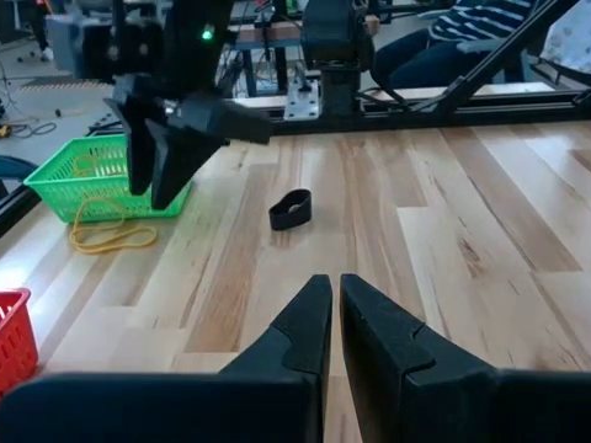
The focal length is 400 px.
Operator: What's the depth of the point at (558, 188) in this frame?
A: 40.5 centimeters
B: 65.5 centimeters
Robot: A: 40.5 centimeters
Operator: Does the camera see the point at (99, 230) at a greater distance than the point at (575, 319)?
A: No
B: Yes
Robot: B: Yes
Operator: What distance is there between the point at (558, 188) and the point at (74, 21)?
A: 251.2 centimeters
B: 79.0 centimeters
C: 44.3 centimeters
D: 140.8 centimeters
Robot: C: 44.3 centimeters
